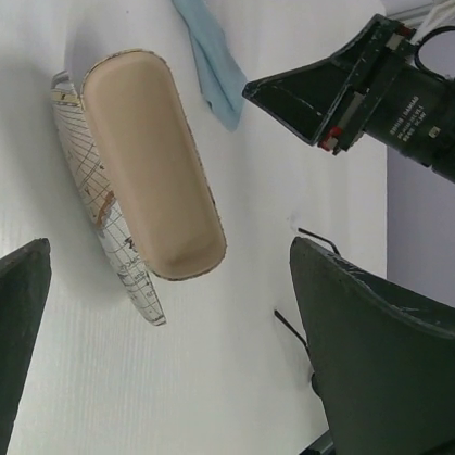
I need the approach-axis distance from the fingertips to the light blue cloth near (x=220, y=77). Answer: Roughly 240 millimetres.
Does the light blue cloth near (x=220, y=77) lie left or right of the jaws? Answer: Right.
